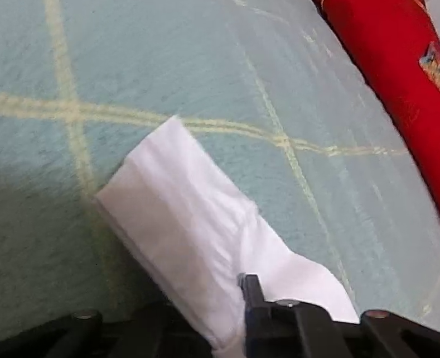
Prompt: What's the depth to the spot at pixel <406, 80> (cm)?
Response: 54.7 cm

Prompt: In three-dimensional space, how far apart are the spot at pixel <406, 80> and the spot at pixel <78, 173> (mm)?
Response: 534 mm

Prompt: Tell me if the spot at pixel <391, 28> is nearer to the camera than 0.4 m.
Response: no

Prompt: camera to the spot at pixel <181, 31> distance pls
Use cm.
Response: 24.9 cm

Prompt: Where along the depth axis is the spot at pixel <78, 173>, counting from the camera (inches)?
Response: 5.5 in

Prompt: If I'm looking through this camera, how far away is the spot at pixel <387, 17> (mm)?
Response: 575 mm

